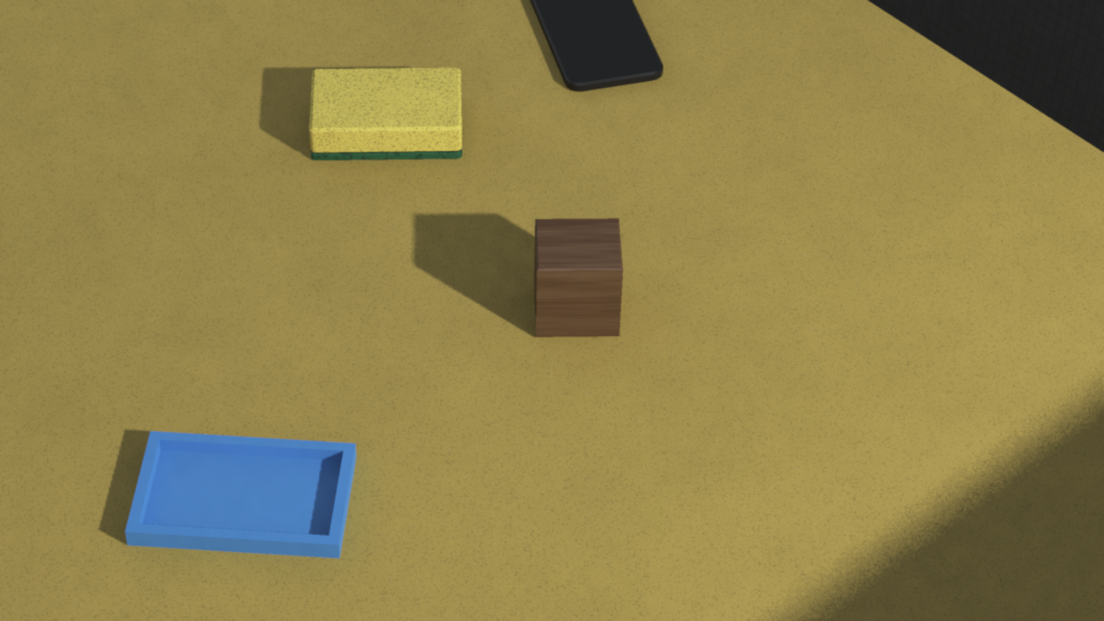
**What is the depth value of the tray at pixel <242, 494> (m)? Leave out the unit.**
1.31

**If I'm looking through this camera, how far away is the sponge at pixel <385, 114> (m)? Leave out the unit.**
1.52

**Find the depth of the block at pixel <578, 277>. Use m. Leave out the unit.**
1.38

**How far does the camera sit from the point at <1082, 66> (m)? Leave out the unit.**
1.92

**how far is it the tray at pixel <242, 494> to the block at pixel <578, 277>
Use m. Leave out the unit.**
0.23

